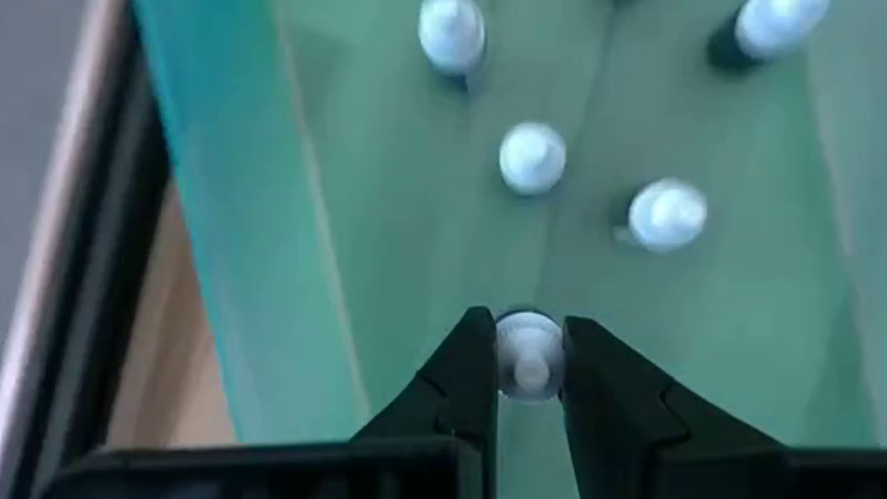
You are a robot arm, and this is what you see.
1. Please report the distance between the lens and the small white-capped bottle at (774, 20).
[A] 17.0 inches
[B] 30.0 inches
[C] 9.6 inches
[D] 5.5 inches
[D]
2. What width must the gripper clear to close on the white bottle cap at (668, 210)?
0.7 inches
